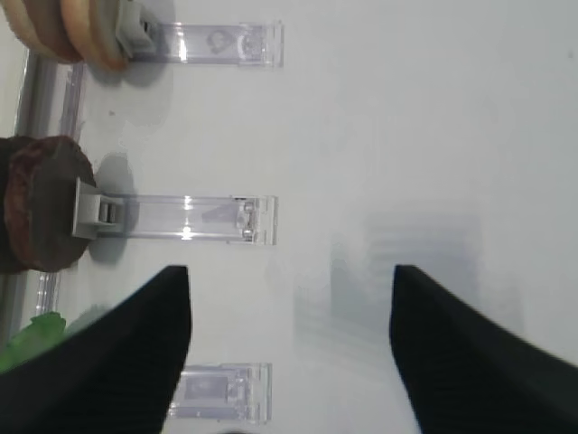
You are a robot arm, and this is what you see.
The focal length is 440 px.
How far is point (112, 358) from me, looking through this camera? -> 7.4 centimetres from the camera.
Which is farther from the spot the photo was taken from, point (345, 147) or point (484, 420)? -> Point (345, 147) sits farther back.
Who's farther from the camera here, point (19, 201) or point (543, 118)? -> Point (543, 118) is farther.
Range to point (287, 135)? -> Maybe 35.6 centimetres.
